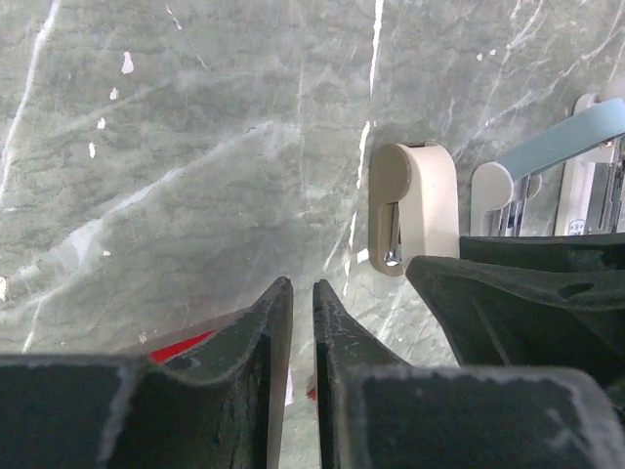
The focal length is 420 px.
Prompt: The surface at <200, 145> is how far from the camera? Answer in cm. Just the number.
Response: 15.6

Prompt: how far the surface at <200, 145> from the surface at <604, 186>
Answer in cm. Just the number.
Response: 25.4

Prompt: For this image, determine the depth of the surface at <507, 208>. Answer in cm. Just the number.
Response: 22.9

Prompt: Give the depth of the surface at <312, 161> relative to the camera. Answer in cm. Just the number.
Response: 18.2

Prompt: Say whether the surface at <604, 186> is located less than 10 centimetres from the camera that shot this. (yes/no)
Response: No.

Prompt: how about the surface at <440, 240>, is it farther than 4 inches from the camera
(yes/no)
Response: Yes.

